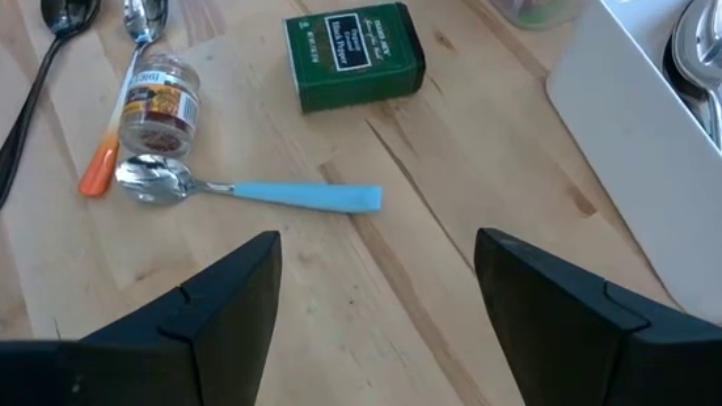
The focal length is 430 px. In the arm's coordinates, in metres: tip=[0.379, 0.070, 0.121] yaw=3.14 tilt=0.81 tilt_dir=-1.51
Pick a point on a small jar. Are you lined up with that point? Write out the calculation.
Small jar: at (159, 119)
Where the gripper would land, going straight down: (384, 323)
Error right in the picture: about -0.122 m
Error up in the picture: about 0.103 m
Picture right, in the arm's axes = (cos(yaw), sin(yaw)) = (cos(3.14), sin(3.14)) = (-1.000, 0.002)
Picture up, in the arm's axes = (-sin(yaw), cos(yaw)) = (-0.002, -1.000)
Move = error right * picture right + error up * picture up = -0.122 * (-1.000, 0.002) + 0.103 * (-0.002, -1.000) = (0.122, -0.103) m
New position = tip + move = (0.379, 0.070) + (0.122, -0.103) = (0.501, -0.033) m
Distance to move = sqrt(0.122^2 + (-0.103)^2) = 0.160 m
Lined up (within 0.02 m)? 0.160 >= 0.02, so no
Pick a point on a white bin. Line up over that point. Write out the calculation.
White bin: at (695, 215)
Where the gripper would land, going straight down: (384, 323)
Error right in the picture: about 0.144 m
Error up in the picture: about 0.041 m
Picture right, in the arm's axes = (cos(yaw), sin(yaw)) = (cos(3.14), sin(3.14)) = (-1.000, 0.002)
Picture up, in the arm's axes = (-sin(yaw), cos(yaw)) = (-0.002, -1.000)
Move = error right * picture right + error up * picture up = 0.144 * (-1.000, 0.002) + 0.041 * (-0.002, -1.000) = (-0.144, -0.041) m
New position = tip + move = (0.379, 0.070) + (-0.144, -0.041) = (0.235, 0.029) m
Distance to move = sqrt((-0.144)^2 + (-0.041)^2) = 0.150 m
Lined up before the move (within 0.02 m)? 0.150 >= 0.02, so no
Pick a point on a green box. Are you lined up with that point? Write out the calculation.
Green box: at (357, 58)
Where the gripper would land, going straight down: (384, 323)
Error right in the picture: about -0.013 m
Error up in the picture: about 0.151 m
Picture right, in the arm's axes = (cos(yaw), sin(yaw)) = (cos(3.14), sin(3.14)) = (-1.000, 0.002)
Picture up, in the arm's axes = (-sin(yaw), cos(yaw)) = (-0.002, -1.000)
Move = error right * picture right + error up * picture up = -0.013 * (-1.000, 0.002) + 0.151 * (-0.002, -1.000) = (0.013, -0.151) m
New position = tip + move = (0.379, 0.070) + (0.013, -0.151) = (0.392, -0.081) m
Distance to move = sqrt(0.013^2 + (-0.151)^2) = 0.152 m
Lined up (within 0.02 m)? 0.152 >= 0.02, so no
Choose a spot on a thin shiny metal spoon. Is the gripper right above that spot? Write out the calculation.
Thin shiny metal spoon: at (144, 4)
Where the gripper would land, going straight down: (384, 323)
Error right in the picture: about -0.160 m
Error up in the picture: about 0.209 m
Picture right, in the arm's axes = (cos(yaw), sin(yaw)) = (cos(3.14), sin(3.14)) = (-1.000, 0.002)
Picture up, in the arm's axes = (-sin(yaw), cos(yaw)) = (-0.002, -1.000)
Move = error right * picture right + error up * picture up = -0.160 * (-1.000, 0.002) + 0.209 * (-0.002, -1.000) = (0.160, -0.209) m
New position = tip + move = (0.379, 0.070) + (0.160, -0.209) = (0.539, -0.139) m
Distance to move = sqrt(0.160^2 + (-0.209)^2) = 0.263 m
Lined up (within 0.02 m)? 0.263 >= 0.02, so no
